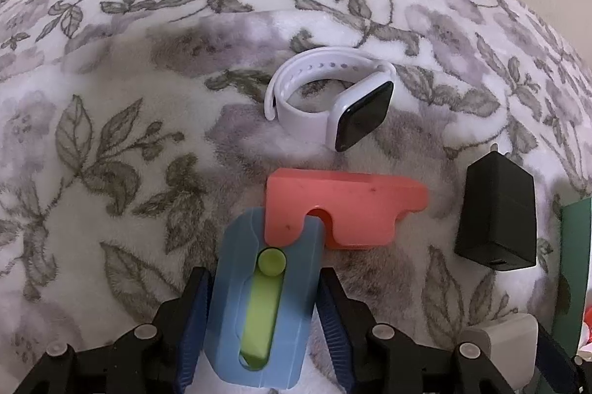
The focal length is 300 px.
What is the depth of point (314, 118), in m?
0.120
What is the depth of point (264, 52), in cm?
15.3
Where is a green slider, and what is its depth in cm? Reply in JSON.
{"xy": [271, 261], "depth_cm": 10.7}
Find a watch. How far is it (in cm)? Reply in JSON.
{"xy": [358, 110], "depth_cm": 11.5}
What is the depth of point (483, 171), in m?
0.122
